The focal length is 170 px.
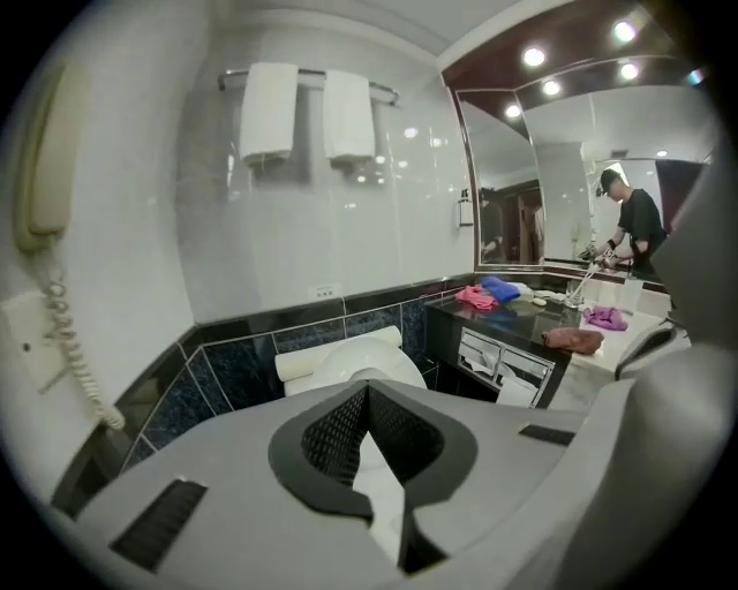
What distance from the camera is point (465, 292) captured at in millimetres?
693

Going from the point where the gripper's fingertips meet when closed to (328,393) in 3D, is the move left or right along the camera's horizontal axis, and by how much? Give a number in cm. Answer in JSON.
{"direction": "left", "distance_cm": 2.9}

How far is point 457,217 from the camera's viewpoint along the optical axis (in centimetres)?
70.0

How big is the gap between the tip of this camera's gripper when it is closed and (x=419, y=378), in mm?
381

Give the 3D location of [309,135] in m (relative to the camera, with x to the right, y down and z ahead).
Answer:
(-0.168, -0.473, 0.405)

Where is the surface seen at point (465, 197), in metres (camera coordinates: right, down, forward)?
(0.434, -0.413, 0.643)

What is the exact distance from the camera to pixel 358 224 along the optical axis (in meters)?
0.528

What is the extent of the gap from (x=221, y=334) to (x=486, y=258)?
114.8cm

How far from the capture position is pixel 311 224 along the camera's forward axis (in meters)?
0.471

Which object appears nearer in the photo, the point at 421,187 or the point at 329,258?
the point at 329,258

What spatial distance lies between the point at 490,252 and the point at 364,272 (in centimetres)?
69.5

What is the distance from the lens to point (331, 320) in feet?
1.815

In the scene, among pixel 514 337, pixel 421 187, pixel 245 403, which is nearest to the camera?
pixel 514 337

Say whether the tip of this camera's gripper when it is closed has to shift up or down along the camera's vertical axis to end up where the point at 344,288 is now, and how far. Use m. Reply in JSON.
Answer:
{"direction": "up", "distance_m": 0.065}

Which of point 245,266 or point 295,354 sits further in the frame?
point 295,354

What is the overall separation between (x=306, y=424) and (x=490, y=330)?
568mm

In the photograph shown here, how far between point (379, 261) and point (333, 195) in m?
0.257

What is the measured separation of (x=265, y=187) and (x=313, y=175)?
0.453ft

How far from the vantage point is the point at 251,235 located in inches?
16.13

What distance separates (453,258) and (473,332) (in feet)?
1.209

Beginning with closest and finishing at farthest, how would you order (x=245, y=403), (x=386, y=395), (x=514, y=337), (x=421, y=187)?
1. (x=386, y=395)
2. (x=514, y=337)
3. (x=245, y=403)
4. (x=421, y=187)

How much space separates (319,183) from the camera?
45.5 centimetres

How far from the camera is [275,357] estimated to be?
0.497 meters

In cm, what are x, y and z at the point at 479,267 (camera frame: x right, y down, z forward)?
(58.8, -12.6, 80.4)

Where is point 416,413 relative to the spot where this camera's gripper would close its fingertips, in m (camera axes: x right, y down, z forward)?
(0.015, 0.001, -0.043)

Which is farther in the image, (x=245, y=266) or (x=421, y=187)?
(x=421, y=187)

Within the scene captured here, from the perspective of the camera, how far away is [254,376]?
0.477 m
